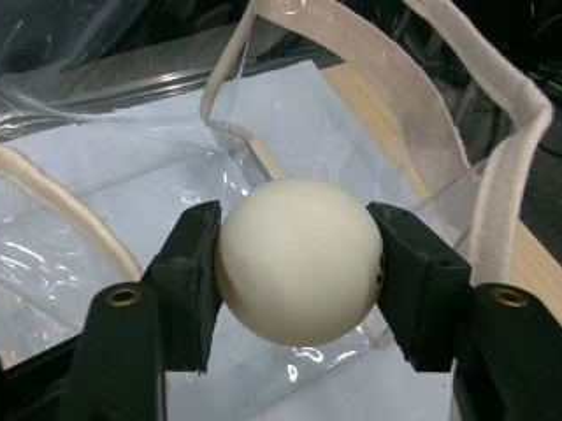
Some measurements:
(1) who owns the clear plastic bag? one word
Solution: Unknown
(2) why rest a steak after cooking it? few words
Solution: So it keeps its juices
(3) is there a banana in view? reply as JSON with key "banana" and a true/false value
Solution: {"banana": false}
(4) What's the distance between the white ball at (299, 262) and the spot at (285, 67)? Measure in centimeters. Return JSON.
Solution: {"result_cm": 36.3}
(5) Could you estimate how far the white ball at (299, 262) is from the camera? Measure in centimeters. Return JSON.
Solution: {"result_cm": 7.7}
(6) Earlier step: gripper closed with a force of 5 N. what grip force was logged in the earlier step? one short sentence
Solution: The logged grip force was 5 N.
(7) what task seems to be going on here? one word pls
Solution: Bagging
